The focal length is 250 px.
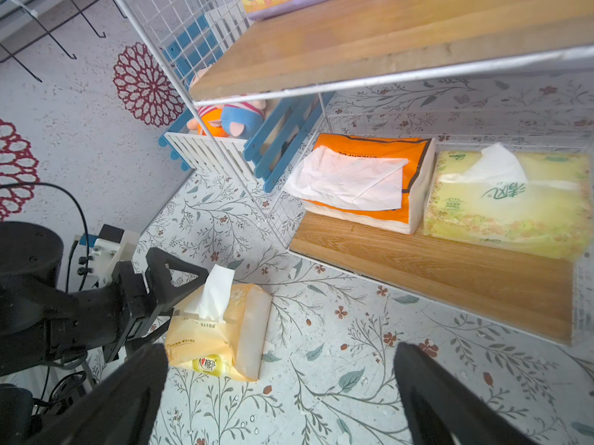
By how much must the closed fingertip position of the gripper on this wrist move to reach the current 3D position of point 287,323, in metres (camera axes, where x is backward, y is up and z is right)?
(-0.234, -0.074, -0.008)

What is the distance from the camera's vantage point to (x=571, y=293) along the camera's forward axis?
0.25 meters

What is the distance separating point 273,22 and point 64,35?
0.50m

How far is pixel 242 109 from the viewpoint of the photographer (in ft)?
1.45

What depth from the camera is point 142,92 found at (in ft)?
1.85

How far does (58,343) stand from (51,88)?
1.581ft

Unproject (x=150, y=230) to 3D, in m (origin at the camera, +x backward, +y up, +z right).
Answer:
(-0.546, -0.016, -0.336)

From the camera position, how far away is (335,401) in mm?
269

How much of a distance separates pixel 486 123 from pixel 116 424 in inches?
19.89

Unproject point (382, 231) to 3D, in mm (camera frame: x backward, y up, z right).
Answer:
(-339, -11, 112)

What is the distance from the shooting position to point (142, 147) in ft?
1.95

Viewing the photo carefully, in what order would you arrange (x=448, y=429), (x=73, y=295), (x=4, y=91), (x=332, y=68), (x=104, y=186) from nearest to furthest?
(x=448, y=429), (x=332, y=68), (x=73, y=295), (x=4, y=91), (x=104, y=186)

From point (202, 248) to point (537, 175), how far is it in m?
0.47

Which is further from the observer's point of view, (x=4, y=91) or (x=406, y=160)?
(x=4, y=91)

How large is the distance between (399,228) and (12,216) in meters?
0.68

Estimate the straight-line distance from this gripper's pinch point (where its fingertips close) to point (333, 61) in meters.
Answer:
0.14

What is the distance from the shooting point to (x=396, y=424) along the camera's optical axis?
9.64 inches

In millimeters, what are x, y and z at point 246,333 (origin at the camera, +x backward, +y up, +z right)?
(-299, -125, -62)

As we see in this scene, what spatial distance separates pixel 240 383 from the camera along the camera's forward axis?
1.011 feet

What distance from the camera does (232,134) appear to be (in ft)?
1.48

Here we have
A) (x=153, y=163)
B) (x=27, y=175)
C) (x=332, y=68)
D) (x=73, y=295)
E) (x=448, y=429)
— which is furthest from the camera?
(x=153, y=163)

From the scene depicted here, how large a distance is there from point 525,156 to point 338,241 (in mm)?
212

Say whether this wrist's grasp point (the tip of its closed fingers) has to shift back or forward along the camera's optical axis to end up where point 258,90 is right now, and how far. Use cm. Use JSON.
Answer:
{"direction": "forward", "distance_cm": 6.8}

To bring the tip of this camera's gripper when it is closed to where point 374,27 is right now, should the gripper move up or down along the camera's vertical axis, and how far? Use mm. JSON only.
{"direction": "up", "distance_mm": 147}

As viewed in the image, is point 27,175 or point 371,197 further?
point 27,175

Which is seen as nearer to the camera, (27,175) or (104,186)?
(27,175)

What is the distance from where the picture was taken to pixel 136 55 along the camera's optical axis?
536mm
